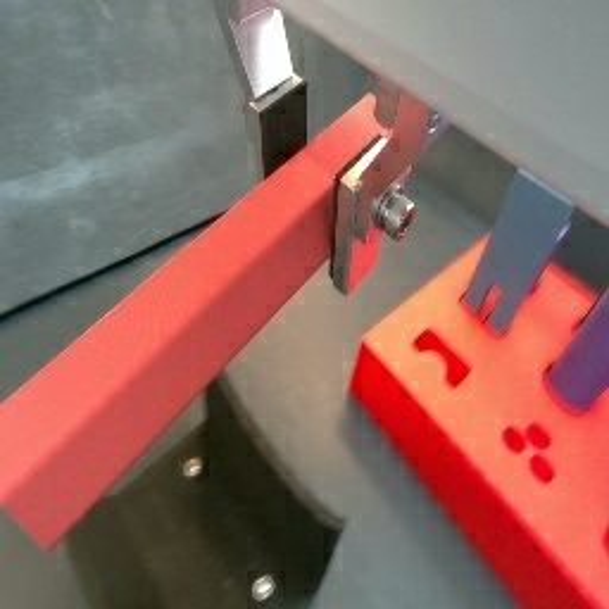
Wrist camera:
What's the distance from my viewpoint to point x=58, y=310? Round it.
Depth: 33 centimeters.
distance from camera to point x=274, y=586? Round it.
23 centimeters, roughly.
depth from camera for point x=258, y=496
Round it.
It's roughly 24 centimeters from the lens.
Point x=53, y=567 nearer to the lens than point x=172, y=362?
no
